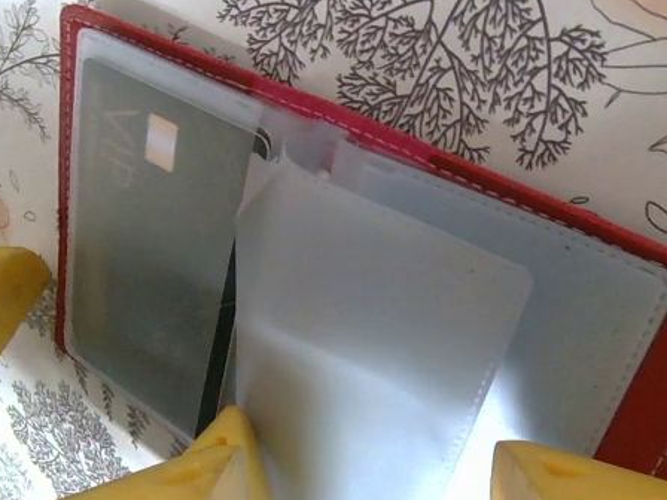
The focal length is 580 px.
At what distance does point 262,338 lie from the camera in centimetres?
12.7

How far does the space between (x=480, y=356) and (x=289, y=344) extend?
0.135 ft

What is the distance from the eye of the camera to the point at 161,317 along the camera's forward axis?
147 millimetres

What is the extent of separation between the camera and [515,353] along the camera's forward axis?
9.8 cm

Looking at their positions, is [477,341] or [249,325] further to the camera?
[249,325]

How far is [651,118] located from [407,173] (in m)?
0.04

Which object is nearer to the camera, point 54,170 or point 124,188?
point 124,188

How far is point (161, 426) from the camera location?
0.578ft

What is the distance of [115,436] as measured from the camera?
19.2cm

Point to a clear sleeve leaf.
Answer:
(372, 383)

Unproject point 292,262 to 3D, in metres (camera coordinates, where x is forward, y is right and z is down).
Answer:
(0.117, -0.008, 0.003)

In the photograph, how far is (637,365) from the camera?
0.290 ft

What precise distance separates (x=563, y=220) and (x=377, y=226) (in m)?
0.03

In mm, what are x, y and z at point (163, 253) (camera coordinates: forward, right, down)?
(139, -40, 1)

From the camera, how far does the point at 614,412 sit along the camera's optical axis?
0.09 metres

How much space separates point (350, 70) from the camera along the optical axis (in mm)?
111

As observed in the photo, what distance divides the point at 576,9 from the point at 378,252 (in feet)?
0.17

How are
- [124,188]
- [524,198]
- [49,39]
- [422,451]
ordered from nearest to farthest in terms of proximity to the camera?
[524,198]
[422,451]
[124,188]
[49,39]
